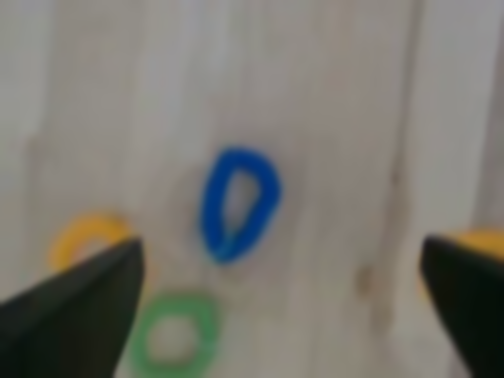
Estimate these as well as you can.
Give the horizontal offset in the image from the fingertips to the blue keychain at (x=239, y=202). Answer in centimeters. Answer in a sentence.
It comes to 1.2 cm to the left.
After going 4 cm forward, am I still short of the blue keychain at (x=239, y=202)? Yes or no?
yes
